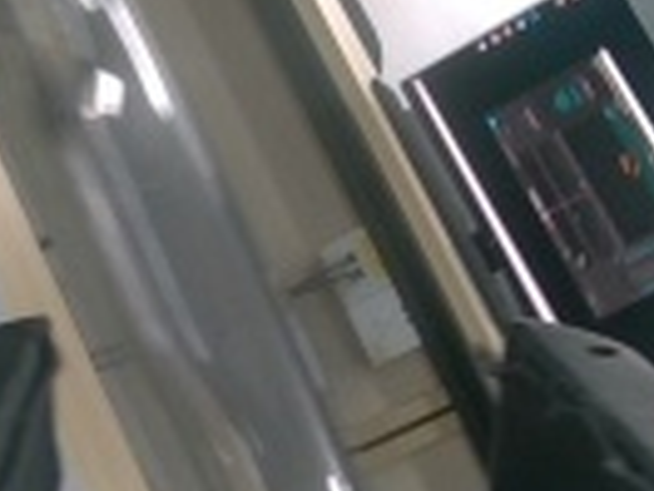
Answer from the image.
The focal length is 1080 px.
Camera distance of the surface at (641,270)? Answer: 1.72 m.
What distance separates the surface at (304,215) from the camera? Answer: 1.46 m.
Work out how far the surface at (502,300) is from the camera's viewpoint. Answer: 1.75 m.
Give me the depth of the surface at (463,106). Answer: 1.81 m.
Along the viewing direction, how far away is the surface at (175,37)? Answer: 1.52 m.
How far does the camera sit from the surface at (304,260)? Answer: 1.45 m.
Estimate, in the real 3D scene, the distance from the surface at (641,270) to the surface at (463,106). Answer: 0.38 m.
